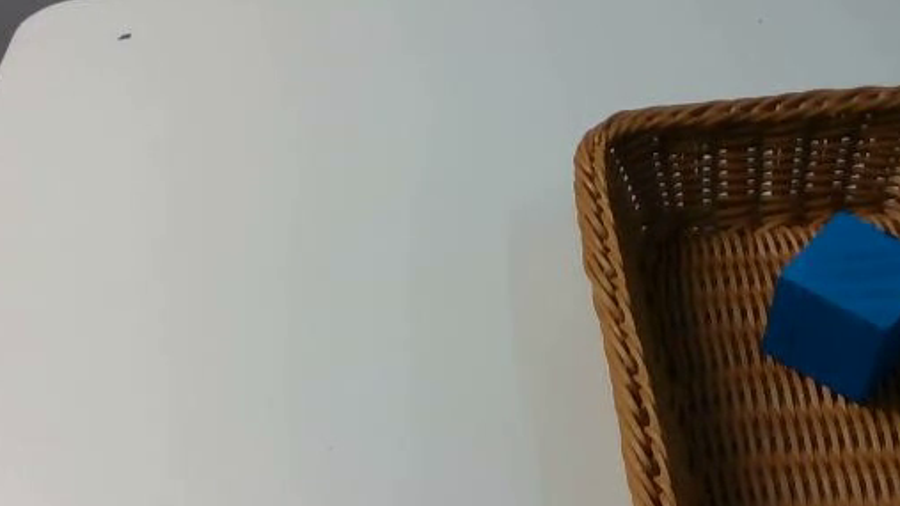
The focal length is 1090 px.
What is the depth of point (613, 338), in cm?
44.1
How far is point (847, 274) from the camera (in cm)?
45.0
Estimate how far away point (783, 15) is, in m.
0.690
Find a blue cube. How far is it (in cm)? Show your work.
Location: (851, 304)
Edges: (812, 378), (885, 231)
Apparent span = √((885 - 812)² + (378 - 231)²) = 164 px
Real span ≈ 6.9 cm
Distance from the camera = focal length × real span / apparent span = 1090 × 6.9 / 164 = 45.9 cm
